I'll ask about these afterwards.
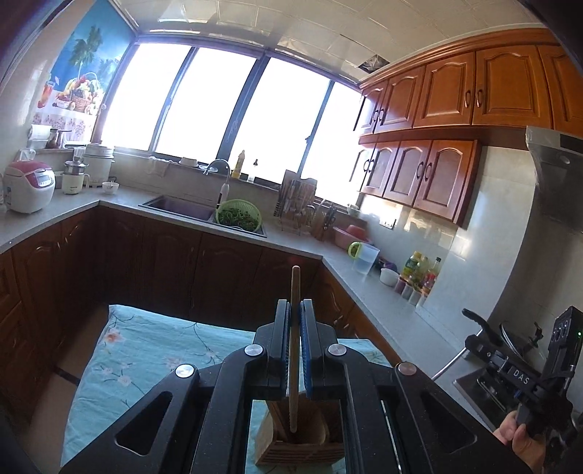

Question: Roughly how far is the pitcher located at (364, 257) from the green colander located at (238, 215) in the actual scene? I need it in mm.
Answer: 849 millimeters

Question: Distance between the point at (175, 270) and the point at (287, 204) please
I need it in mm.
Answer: 940 millimeters

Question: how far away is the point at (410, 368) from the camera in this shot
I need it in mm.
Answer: 63 millimeters

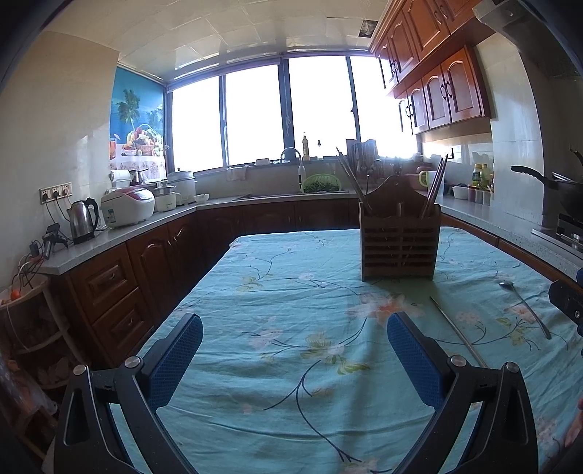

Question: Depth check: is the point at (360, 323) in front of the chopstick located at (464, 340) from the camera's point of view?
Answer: no

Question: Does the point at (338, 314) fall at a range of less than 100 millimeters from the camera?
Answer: no

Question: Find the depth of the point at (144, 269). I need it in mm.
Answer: 914 millimeters

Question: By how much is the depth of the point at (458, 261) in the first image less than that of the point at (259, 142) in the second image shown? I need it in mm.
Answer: 1181 millimeters

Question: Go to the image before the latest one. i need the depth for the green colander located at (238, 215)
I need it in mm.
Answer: 1513 millimeters

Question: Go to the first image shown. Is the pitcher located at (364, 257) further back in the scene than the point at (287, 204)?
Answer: no

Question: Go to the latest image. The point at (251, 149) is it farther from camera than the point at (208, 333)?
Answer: yes

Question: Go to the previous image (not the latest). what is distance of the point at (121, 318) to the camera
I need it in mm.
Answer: 407 millimeters

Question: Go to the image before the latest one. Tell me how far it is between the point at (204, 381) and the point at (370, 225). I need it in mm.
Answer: 1961 millimeters

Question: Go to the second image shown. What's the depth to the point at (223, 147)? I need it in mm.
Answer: 2055 millimeters

